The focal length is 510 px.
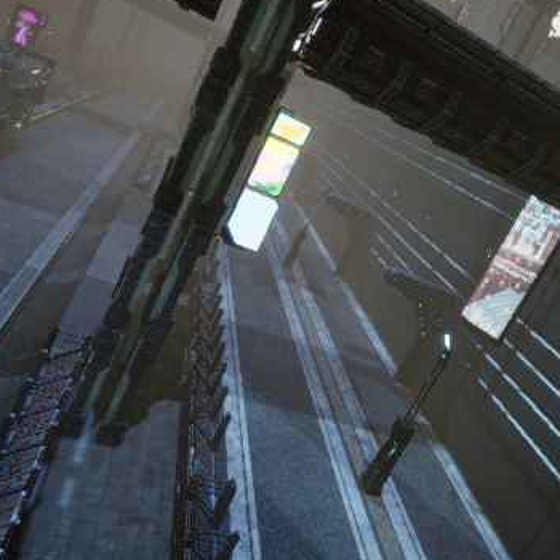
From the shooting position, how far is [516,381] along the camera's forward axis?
18.0 meters

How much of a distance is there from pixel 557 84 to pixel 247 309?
107 ft

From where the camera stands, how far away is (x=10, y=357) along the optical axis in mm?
16274

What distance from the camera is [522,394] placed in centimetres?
1733

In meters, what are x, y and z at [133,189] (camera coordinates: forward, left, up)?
(32.12, 8.72, 5.65)

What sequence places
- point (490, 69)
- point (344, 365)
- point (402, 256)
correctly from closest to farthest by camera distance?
point (490, 69)
point (344, 365)
point (402, 256)

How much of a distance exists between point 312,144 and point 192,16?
68.3 feet

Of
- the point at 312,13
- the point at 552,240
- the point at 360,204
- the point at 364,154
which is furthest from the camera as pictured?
the point at 364,154

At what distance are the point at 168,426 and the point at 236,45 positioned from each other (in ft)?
33.5

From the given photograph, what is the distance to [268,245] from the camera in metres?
34.0

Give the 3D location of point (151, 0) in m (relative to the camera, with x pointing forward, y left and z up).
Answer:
(56.68, 14.19, 31.37)

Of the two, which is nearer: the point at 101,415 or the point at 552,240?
the point at 101,415

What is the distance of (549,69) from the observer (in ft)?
127

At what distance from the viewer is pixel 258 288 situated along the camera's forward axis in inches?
1048

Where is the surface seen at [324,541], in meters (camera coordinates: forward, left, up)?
(13.60, -1.21, -6.54)

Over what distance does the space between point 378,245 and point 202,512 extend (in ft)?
71.9

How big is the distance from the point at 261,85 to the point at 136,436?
31.0 feet

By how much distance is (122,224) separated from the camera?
26.4 m

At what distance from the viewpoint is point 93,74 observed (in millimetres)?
66718

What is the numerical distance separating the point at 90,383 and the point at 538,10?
32.8 meters

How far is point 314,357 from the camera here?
22.5m

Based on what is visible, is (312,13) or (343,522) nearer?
(312,13)

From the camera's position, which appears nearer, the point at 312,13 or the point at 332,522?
the point at 312,13
